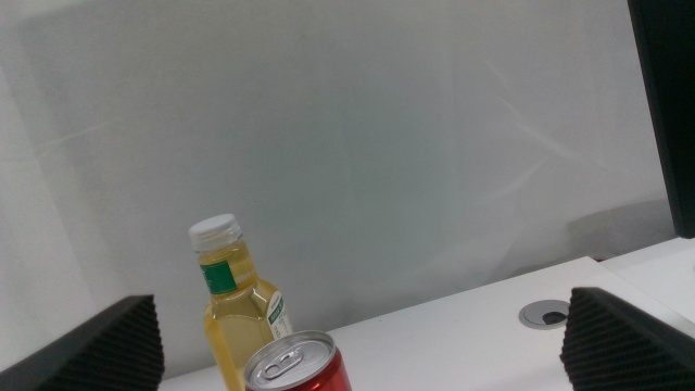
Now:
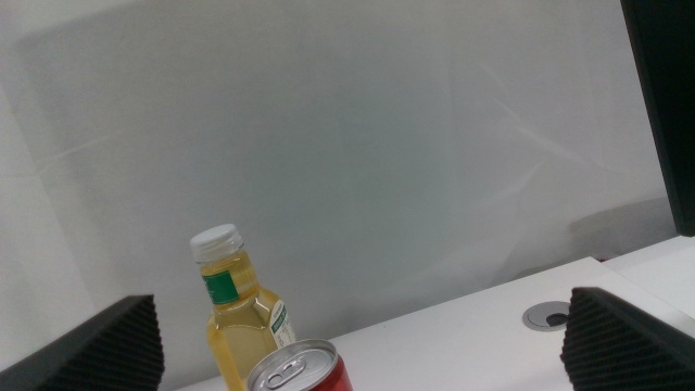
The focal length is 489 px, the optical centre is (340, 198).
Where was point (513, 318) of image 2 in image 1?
[509, 316]
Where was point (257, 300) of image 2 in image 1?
[255, 291]
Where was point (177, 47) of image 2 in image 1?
[180, 34]
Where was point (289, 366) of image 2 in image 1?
[286, 357]
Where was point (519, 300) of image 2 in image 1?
[516, 297]
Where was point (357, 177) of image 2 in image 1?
[358, 171]
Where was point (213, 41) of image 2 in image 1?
[216, 30]
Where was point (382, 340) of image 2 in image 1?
[378, 334]
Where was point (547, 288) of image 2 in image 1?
[544, 286]
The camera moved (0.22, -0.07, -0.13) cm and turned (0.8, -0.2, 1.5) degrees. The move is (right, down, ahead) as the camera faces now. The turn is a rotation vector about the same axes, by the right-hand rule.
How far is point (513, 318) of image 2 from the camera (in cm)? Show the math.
Match in image 1: (509, 316)
Lens distortion: small
With the camera's turn undone = (509, 316) rotated by (-0.8, 0.2, -1.5) degrees = (515, 319)
Disparity in x = 515 − 513 = 2 px, too small to triangulate
Depth ≈ 54.4 cm
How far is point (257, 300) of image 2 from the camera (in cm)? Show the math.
Match in image 1: (255, 291)
Lens distortion: small
With the camera's turn undone = (255, 291) rotated by (-0.8, 0.2, -1.5) degrees = (259, 300)
Disparity in x = 259 − 257 = 2 px, too small to triangulate
Depth ≈ 41.5 cm
